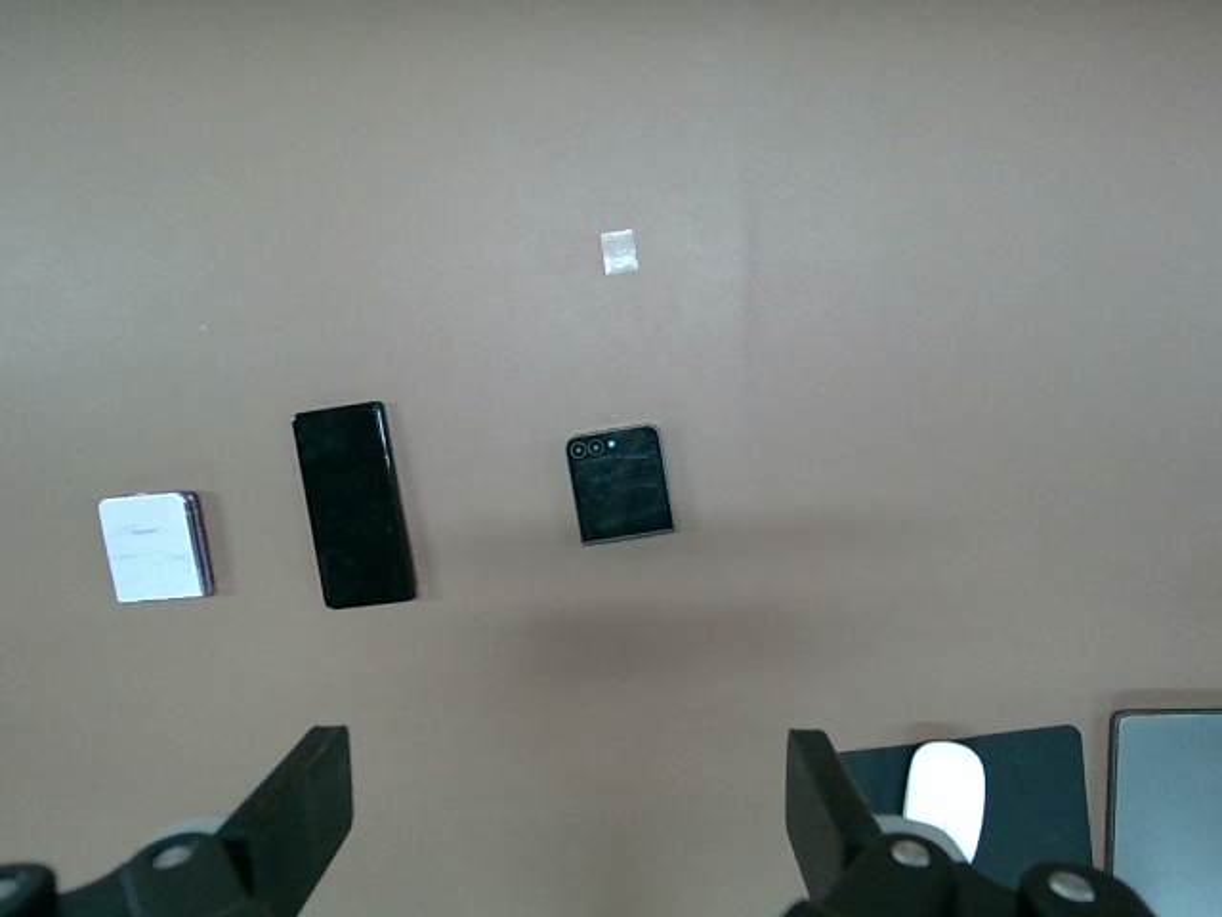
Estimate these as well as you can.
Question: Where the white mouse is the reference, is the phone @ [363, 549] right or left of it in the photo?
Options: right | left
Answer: left

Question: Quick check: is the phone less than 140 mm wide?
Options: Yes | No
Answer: Yes

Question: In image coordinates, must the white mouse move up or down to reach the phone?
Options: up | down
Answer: up

